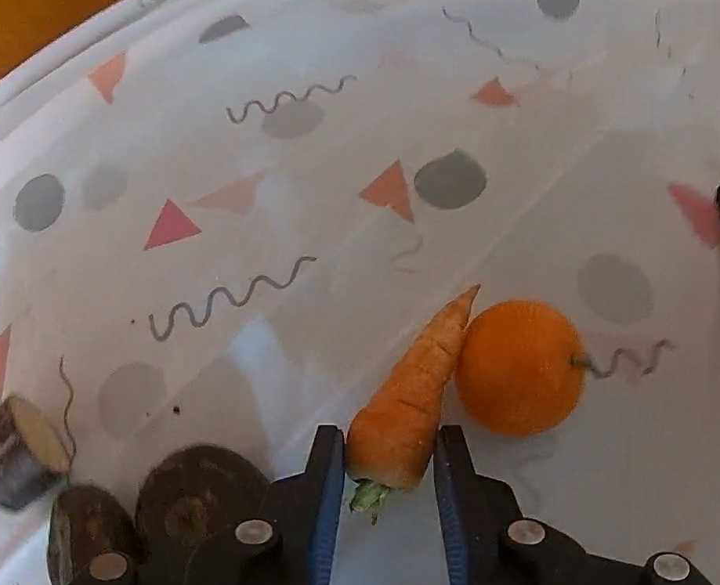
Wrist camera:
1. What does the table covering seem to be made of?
Thin, shiny plastic
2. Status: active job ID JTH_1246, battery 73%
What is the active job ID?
The active job ID is JTH_1246.
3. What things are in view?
A carrot, a round orange fruit, some dark rounded objects, a cut piece with a pale face, a patterned table covering and a black gripper.
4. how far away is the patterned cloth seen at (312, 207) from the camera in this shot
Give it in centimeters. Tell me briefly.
19 cm.
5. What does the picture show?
A two-fingered gripper is positioned around a carrot beside a round orange fruit on a white patterned surface, with some dark objects at the lower left.
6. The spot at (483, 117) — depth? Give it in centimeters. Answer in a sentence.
It's 21 cm away.
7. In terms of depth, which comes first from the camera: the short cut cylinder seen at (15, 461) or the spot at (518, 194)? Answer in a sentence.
I'd say the short cut cylinder seen at (15, 461).
